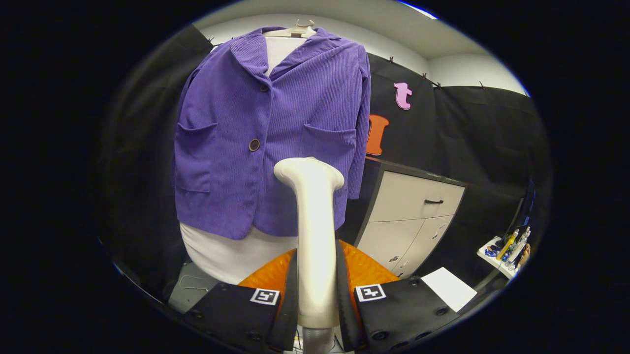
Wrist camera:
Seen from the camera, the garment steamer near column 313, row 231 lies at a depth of 11.9 centimetres.
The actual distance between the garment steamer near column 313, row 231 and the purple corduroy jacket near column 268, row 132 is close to 20.9 centimetres.
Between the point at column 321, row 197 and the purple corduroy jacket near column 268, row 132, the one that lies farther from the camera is the purple corduroy jacket near column 268, row 132.
